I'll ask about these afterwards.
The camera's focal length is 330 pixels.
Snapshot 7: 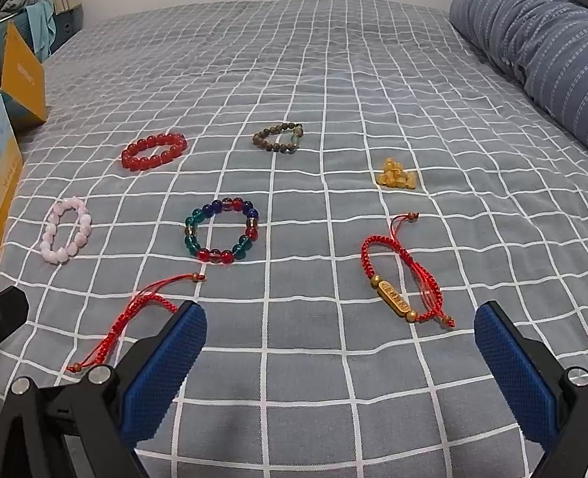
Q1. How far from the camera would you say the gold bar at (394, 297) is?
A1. It's 21.2 cm away.

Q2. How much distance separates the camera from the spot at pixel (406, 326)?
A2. I'd say 20.1 cm.

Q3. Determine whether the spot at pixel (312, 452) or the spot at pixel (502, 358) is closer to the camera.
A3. Going with the spot at pixel (502, 358).

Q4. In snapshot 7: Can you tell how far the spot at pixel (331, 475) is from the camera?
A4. 13.7 cm or so.

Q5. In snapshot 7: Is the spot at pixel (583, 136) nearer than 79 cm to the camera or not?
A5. Yes.

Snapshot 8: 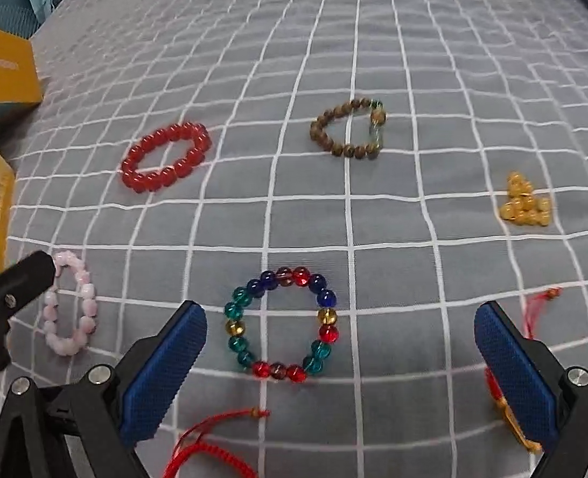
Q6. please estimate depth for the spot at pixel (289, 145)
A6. 23.1 cm or so.

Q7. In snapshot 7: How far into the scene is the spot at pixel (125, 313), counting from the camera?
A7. Roughly 20.3 cm.

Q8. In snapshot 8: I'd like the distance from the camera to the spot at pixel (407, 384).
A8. Approximately 14.8 cm.

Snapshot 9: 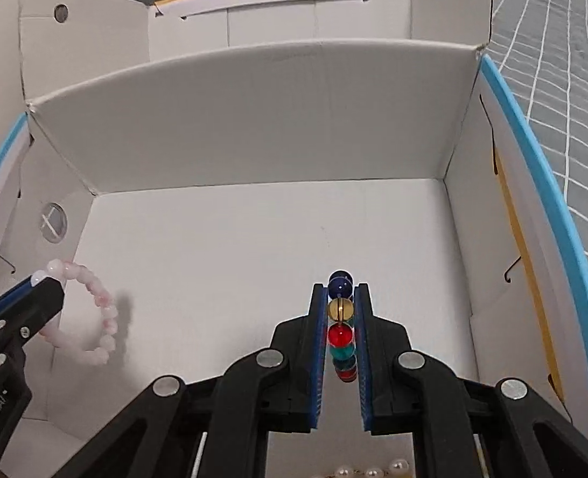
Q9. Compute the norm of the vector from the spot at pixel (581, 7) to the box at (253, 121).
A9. They're about 81.8 cm apart.

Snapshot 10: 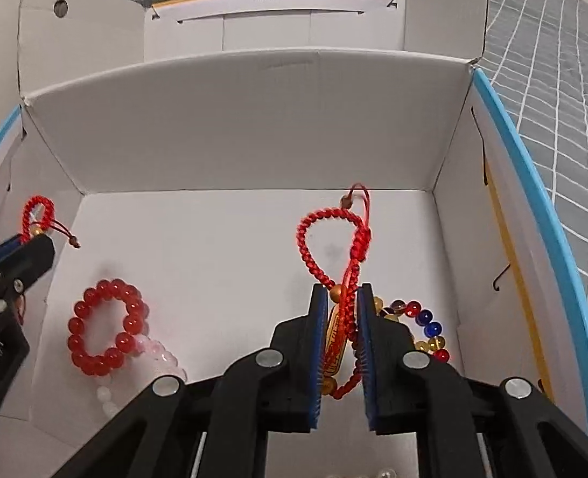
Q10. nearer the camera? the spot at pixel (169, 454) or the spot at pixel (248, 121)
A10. Pretty sure it's the spot at pixel (169, 454).

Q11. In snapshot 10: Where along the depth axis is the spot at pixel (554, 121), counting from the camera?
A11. It's about 29.2 cm away.

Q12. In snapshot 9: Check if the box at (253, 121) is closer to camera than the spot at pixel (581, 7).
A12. Yes.

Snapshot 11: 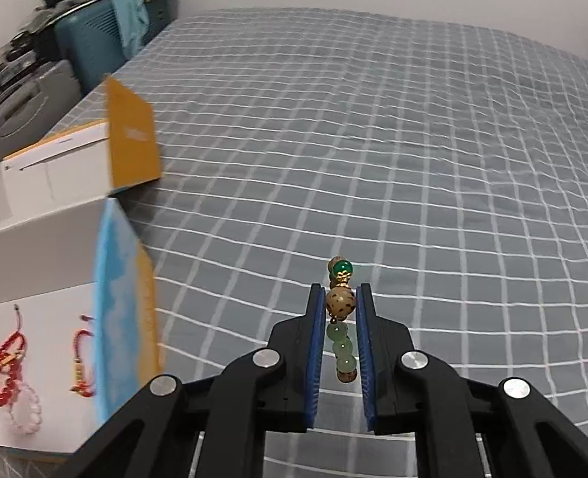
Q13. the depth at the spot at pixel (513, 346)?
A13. It's 26.5 cm away.

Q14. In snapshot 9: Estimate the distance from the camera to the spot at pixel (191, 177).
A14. I'd estimate 25.8 cm.

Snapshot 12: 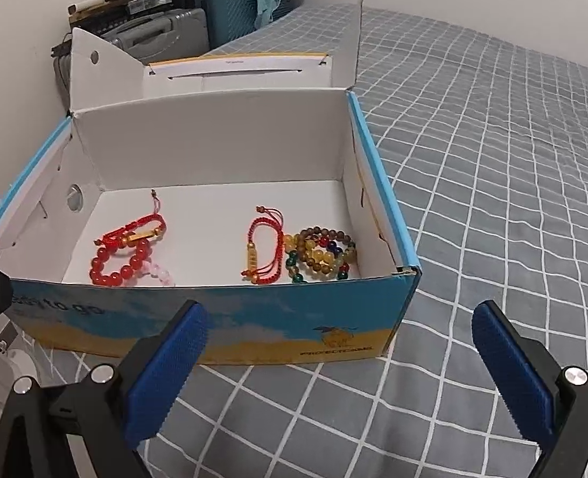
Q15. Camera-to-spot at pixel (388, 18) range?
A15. The depth is 90.4 cm.

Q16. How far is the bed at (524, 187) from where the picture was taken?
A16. It's about 37.7 cm away.

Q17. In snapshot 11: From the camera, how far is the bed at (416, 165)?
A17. 46.4 cm.

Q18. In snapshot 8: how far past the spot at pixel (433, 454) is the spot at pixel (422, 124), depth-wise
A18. That's about 9.3 cm.

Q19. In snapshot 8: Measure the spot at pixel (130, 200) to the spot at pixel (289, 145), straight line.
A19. Roughly 13.0 cm.

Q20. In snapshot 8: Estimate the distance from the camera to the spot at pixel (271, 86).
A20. Roughly 27.4 cm.

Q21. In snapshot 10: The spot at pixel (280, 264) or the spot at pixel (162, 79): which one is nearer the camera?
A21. The spot at pixel (162, 79) is the nearer one.

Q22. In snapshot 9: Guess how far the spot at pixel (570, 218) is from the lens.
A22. Looks like 8.9 cm.

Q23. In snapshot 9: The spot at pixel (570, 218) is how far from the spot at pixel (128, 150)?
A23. roughly 27.8 cm

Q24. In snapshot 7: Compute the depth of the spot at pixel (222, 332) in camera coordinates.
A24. 20.1 cm or so.

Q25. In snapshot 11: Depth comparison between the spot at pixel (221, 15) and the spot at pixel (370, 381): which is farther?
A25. The spot at pixel (221, 15) is more distant.

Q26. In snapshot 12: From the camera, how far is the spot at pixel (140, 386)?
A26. About 7.1 cm from the camera.

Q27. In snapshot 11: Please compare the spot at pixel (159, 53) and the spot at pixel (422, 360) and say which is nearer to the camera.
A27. I'd say the spot at pixel (422, 360).

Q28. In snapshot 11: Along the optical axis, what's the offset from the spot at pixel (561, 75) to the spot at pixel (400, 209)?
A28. My estimate is -19.7 cm.

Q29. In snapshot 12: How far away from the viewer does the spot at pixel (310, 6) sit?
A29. It's about 102.9 cm away.

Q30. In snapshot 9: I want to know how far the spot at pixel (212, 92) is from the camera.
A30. That's 18.5 cm.

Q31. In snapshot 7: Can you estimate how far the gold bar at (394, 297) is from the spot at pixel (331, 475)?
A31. Around 12.2 cm.

